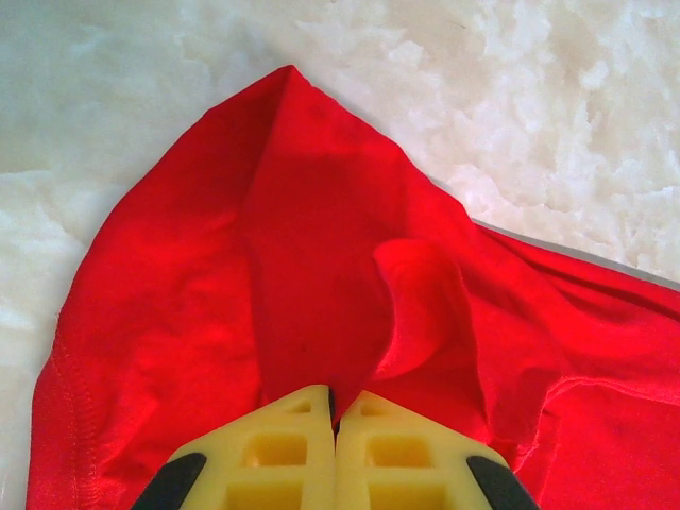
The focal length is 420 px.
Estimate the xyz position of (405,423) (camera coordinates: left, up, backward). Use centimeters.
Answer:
(-1.3, -2.9, -7.4)

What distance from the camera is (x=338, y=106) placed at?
207mm

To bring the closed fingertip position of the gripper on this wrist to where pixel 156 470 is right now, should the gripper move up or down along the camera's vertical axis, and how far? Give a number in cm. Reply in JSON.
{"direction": "down", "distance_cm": 5.7}

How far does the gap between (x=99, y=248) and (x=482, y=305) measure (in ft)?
0.63

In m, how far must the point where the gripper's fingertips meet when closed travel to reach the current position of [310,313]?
0.09

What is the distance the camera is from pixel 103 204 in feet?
0.60

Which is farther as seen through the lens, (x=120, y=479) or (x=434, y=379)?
(x=434, y=379)

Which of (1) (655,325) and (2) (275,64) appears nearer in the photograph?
(2) (275,64)

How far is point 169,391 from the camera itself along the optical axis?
183 mm

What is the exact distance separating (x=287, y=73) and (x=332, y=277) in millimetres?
100

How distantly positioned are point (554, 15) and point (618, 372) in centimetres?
22.5

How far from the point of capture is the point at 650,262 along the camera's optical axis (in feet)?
0.93

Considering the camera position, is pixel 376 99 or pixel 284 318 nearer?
pixel 284 318

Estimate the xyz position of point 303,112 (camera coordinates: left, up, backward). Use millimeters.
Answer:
(14, 70, -199)

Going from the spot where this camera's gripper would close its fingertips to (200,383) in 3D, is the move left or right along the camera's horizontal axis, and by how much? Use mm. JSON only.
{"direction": "left", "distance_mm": 60}

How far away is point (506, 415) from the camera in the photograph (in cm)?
22.6

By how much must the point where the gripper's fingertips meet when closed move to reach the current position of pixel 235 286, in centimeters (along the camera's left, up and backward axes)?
(4.7, 2.1, -10.3)

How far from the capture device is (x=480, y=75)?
0.785 feet

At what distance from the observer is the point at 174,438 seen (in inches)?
7.17

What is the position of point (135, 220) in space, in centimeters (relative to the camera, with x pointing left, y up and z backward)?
(8.6, 1.7, -18.2)

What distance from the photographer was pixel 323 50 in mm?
211

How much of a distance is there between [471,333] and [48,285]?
0.20 meters

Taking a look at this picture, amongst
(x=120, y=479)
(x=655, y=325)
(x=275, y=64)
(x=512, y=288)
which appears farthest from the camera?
(x=655, y=325)

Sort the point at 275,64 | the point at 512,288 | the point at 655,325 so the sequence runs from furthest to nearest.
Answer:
the point at 655,325, the point at 512,288, the point at 275,64

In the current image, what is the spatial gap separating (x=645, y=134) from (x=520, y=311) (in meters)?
0.16

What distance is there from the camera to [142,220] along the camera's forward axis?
183mm

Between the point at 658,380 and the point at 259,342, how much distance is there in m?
0.26
